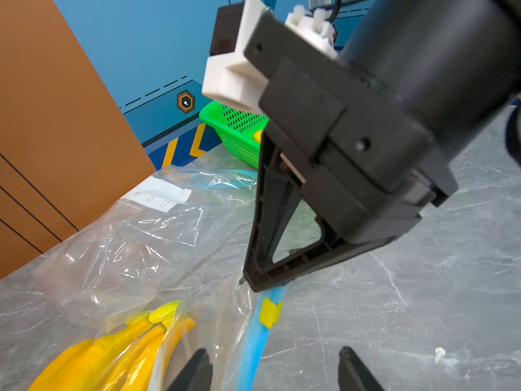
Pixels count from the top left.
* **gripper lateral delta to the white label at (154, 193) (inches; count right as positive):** -7.8
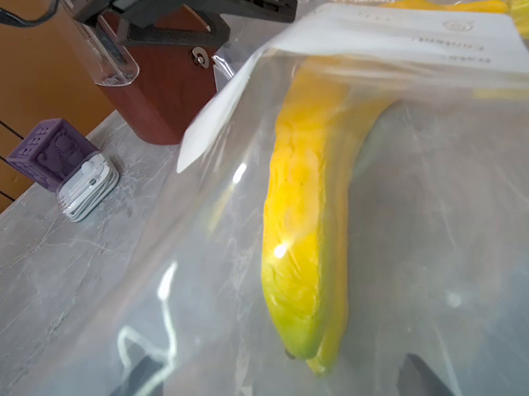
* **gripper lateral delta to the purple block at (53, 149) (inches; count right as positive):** -9.4
